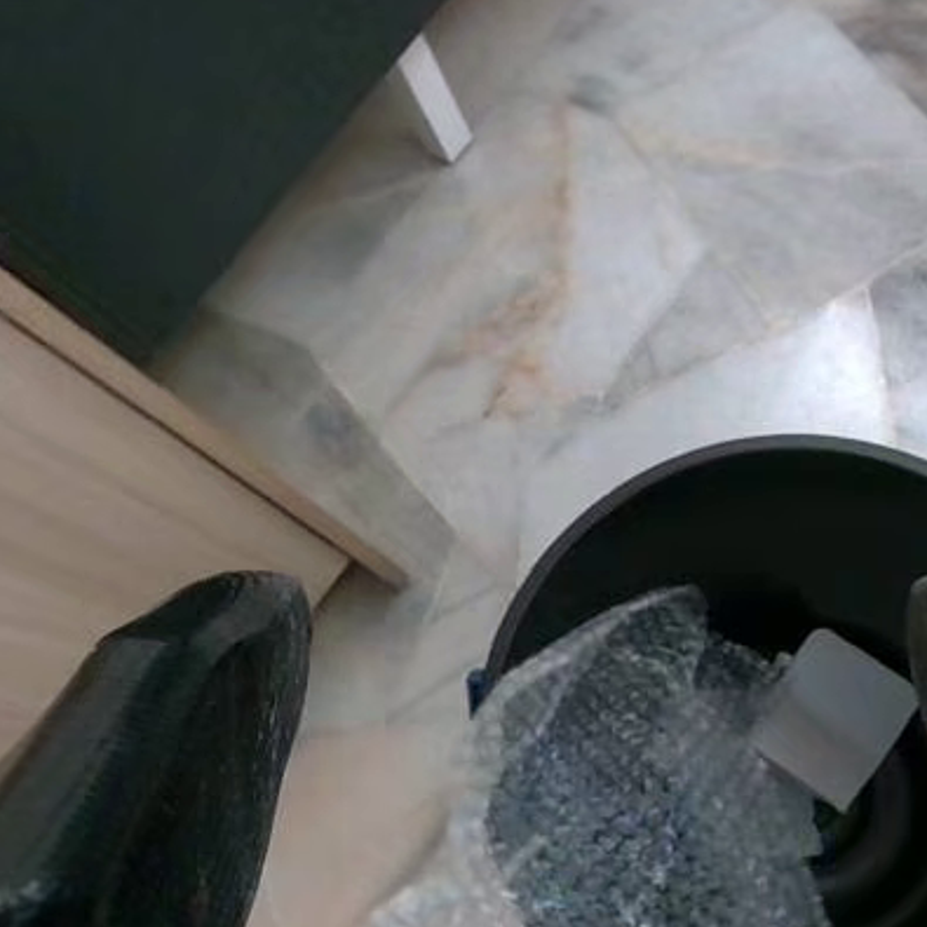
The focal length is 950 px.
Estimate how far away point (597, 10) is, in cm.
100.4
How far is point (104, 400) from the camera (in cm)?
50.5
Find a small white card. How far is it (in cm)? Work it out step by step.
Position in the image: (838, 716)
Endpoints: (791, 773), (872, 655)
Span in pixels = sqrt((872 - 791)^2 + (773 - 655)^2) = 143 px
Real span: about 10.0 cm
Distance from the camera = focal length * real span / span in pixels = 950 * 10.0 / 143 = 66.4 cm
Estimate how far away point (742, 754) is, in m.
0.51
